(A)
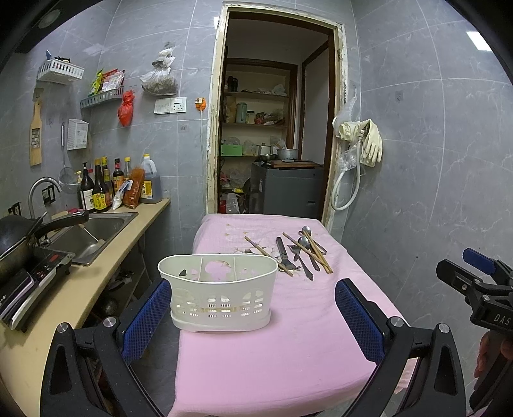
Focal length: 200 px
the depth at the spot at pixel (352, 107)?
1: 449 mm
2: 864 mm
2
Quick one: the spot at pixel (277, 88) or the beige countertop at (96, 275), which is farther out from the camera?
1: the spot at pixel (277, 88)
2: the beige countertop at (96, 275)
1
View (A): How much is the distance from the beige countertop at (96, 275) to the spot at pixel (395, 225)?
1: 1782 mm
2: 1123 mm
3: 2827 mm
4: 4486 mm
2
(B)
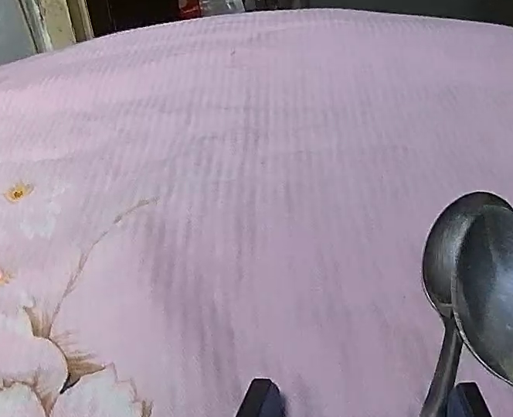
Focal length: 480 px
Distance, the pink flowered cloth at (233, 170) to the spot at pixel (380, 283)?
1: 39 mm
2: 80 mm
2
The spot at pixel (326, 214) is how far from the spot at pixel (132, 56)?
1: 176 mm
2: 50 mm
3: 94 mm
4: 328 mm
1
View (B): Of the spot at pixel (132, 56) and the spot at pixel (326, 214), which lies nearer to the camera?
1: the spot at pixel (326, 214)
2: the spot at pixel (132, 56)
1
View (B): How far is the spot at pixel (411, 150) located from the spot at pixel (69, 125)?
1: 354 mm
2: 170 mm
2
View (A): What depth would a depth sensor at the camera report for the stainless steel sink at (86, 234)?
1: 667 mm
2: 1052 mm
1
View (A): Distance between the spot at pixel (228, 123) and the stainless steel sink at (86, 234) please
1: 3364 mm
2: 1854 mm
2
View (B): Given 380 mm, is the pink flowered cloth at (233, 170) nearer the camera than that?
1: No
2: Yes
2
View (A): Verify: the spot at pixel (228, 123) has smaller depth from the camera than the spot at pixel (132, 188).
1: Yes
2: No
2
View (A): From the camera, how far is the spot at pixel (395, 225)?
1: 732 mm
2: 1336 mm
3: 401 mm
1
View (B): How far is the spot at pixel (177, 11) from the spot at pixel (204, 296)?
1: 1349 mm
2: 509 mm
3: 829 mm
1
